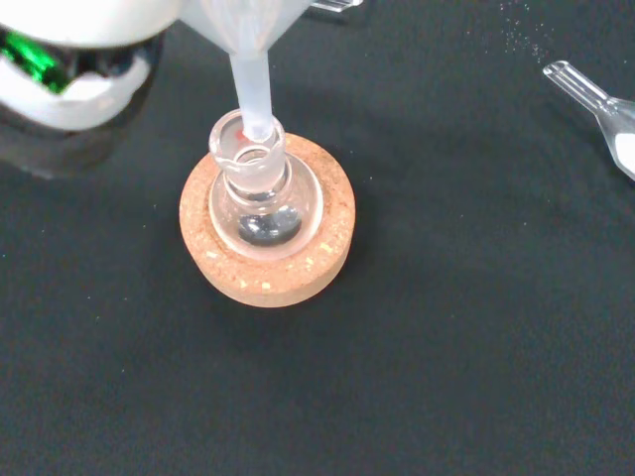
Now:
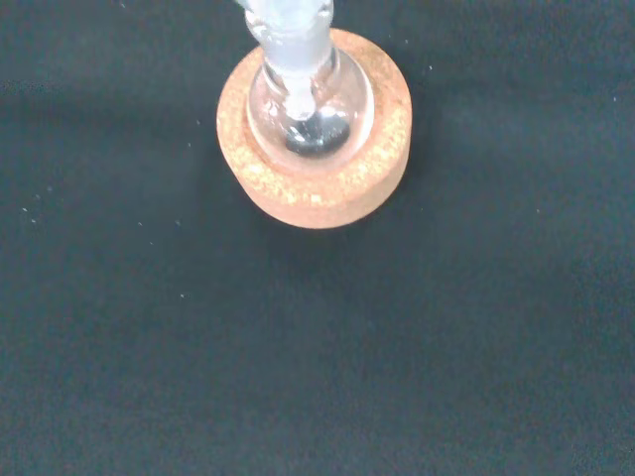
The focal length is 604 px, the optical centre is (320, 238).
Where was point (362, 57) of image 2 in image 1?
[315, 161]
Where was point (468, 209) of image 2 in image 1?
[398, 306]
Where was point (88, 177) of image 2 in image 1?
[44, 244]
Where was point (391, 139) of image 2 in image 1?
[336, 237]
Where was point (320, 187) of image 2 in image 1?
[271, 276]
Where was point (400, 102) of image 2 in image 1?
[345, 205]
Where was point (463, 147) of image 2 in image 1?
[397, 250]
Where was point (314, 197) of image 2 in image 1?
[264, 284]
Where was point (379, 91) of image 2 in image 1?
[328, 193]
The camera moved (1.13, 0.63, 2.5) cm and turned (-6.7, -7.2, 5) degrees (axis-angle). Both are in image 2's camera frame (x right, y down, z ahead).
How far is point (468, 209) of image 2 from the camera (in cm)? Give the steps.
Match in image 1: (398, 306)
Lens distortion: small
Without the rotation = (398, 306) rotated by (6.7, 7.2, -5) degrees = (479, 225)
Shift in y = 225 − 209 = 16 px
Pixels from centre = 225 − 238 = -13 px
Depth = (focal length × move down − pixels from centre × move ahead) ÷ shift = (604 × 0.63 − (-13) × 2.5) ÷ 16 = (380.52 − (-32.5)) ÷ 16 = 413.02 ÷ 16 = 25.8 cm
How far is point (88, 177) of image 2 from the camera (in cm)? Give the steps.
Match in image 1: (44, 244)
Lens distortion: small
Without the rotation = (44, 244) rotated by (6.7, 7.2, -5) degrees = (129, 194)
Shift in x = 129 − 88 = 41 px
Pixels from centre = 129 − 320 = -191 px
Depth = (focal length × move right − pixels from centre × move ahead) ÷ shift = (604 × 1.13 − (-191) × 2.5) ÷ 41 = (682.52 − (-477.5)) ÷ 41 = 1160.02 ÷ 41 = 28.3 cm
